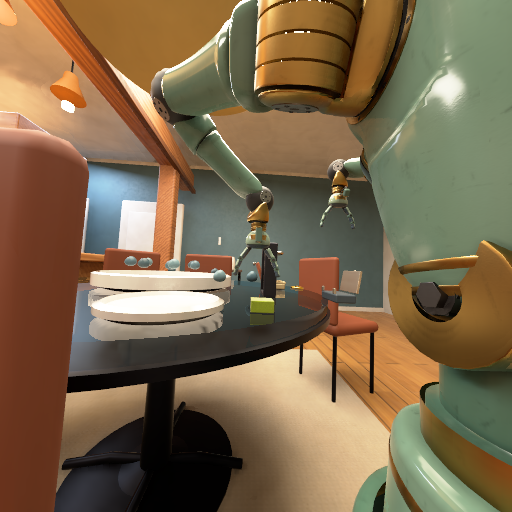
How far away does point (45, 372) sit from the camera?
0.147 metres

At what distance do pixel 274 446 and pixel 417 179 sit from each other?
1248 mm

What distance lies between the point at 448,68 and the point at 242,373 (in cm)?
180.8

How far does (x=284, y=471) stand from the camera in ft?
2.702

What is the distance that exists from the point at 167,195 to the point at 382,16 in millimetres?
3361

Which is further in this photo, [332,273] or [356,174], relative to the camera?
[332,273]

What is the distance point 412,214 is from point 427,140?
53 mm

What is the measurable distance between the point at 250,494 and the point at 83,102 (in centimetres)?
319.1

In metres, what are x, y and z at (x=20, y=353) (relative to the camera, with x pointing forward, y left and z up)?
(0.137, 0.164, -0.068)

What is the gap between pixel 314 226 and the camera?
15.005 ft

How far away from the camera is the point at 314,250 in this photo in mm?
4539

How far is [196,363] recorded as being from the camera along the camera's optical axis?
27.2cm

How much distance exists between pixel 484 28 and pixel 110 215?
5.444 metres

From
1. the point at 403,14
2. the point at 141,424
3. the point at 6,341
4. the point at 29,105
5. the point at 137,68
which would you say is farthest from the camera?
the point at 29,105

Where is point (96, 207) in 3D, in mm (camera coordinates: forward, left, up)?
(4336, 3519, 1070)

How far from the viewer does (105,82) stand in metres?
1.722

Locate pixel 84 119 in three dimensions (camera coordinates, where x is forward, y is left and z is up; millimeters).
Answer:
(3208, 2800, 2228)

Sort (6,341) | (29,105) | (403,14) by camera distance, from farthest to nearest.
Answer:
(29,105) > (403,14) > (6,341)

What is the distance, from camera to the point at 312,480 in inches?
31.24

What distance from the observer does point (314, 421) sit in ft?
3.628

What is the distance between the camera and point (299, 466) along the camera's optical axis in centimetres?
84.8

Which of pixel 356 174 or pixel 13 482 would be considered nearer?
pixel 13 482

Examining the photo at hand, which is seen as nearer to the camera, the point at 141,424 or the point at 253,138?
the point at 141,424
